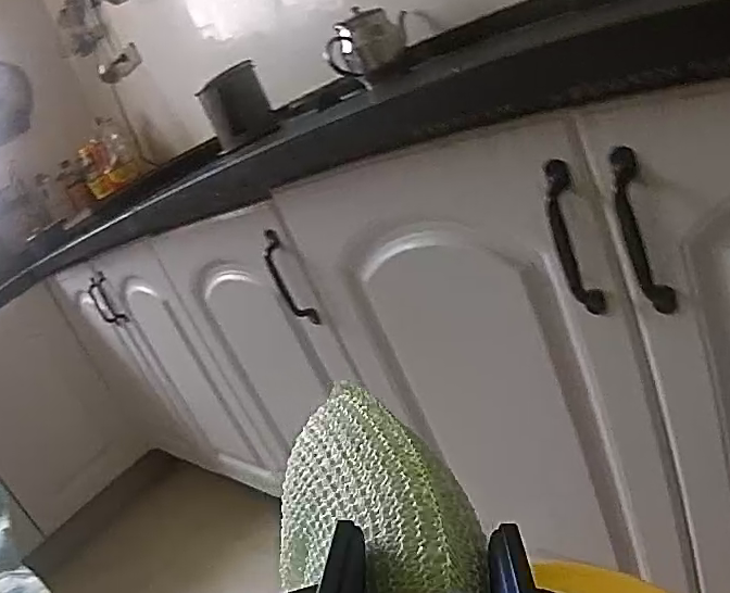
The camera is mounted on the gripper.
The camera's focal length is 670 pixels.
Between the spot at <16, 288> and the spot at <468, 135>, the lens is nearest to the spot at <468, 135>.
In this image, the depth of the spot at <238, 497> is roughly 1.57 meters.
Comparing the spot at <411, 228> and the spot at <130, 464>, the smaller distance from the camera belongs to the spot at <411, 228>.
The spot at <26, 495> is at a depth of 1.63 meters.
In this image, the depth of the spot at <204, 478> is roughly 1.73 meters.
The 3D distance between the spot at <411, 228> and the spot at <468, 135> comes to 0.13 meters.
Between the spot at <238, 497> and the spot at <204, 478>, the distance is 0.20 meters.
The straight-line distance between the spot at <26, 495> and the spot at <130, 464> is 0.33 meters.
